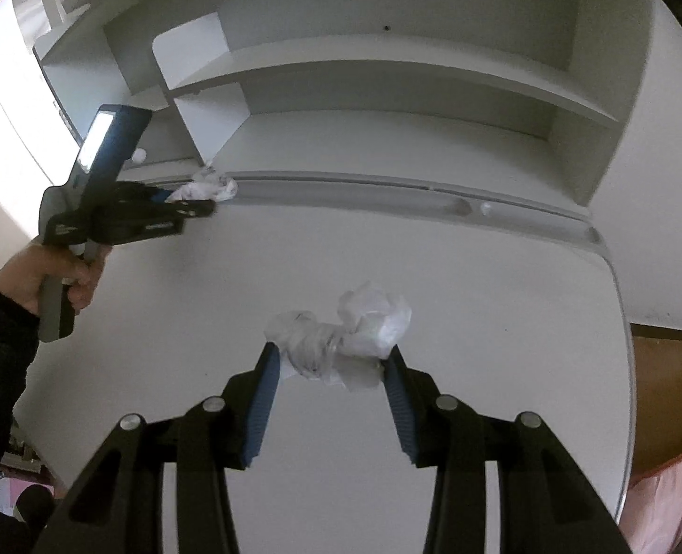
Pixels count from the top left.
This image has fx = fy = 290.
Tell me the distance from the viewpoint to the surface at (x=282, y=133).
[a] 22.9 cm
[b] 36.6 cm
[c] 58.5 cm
b
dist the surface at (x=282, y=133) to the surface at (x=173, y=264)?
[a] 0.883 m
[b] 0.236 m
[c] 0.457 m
b
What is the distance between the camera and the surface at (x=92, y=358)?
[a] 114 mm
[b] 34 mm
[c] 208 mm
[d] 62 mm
c
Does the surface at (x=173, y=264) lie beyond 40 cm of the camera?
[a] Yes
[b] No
b
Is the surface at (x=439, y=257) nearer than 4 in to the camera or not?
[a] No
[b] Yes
a
